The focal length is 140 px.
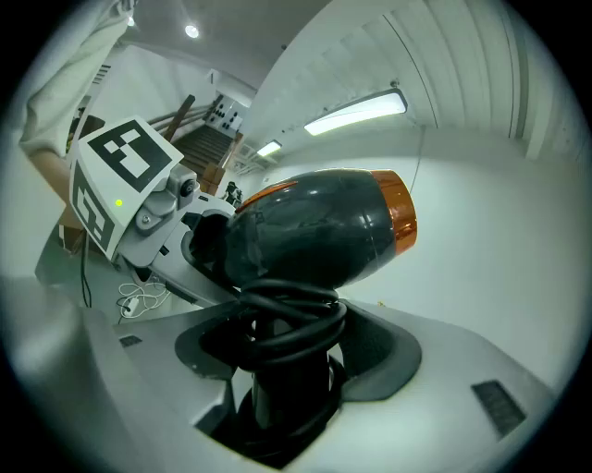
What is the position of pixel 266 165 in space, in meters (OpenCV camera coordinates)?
(-1.003, -2.343, 4.607)

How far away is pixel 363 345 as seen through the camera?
0.066m

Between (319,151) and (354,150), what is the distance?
2.872 ft

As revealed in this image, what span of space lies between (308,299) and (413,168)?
61.09 inches

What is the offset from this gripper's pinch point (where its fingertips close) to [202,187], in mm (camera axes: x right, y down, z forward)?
(-826, -456, 975)

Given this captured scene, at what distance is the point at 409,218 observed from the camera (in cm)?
8.6

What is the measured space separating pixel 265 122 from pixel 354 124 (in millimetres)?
1846

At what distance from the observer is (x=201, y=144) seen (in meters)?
3.380

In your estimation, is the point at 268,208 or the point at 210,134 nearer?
the point at 268,208

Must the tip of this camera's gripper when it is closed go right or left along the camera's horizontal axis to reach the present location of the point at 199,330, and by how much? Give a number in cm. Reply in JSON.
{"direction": "left", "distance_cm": 4.2}

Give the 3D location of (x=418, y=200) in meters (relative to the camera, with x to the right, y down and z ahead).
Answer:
(1.017, -0.265, 0.916)

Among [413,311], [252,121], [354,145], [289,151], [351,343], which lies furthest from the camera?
[289,151]

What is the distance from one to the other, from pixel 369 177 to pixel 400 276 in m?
1.168

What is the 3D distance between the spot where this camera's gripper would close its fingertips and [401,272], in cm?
117.6

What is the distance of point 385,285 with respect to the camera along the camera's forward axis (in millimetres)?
970

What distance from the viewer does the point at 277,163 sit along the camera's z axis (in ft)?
13.498

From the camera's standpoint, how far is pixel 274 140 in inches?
96.96

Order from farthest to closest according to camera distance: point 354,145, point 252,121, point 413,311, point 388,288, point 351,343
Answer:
1. point 252,121
2. point 354,145
3. point 388,288
4. point 413,311
5. point 351,343

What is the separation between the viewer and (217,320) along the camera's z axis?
0.217ft

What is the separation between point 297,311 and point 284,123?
304.8 cm

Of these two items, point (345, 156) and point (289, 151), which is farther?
point (289, 151)

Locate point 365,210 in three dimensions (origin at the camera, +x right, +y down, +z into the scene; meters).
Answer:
(0.046, -0.014, 0.084)

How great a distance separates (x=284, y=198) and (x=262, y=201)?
0.017 m

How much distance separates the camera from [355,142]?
5.617ft

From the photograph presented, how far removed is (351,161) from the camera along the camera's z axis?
5.536ft

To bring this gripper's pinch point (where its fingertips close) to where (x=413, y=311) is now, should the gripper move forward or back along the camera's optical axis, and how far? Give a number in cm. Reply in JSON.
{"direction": "forward", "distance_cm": 62.8}

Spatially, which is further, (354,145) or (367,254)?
(354,145)
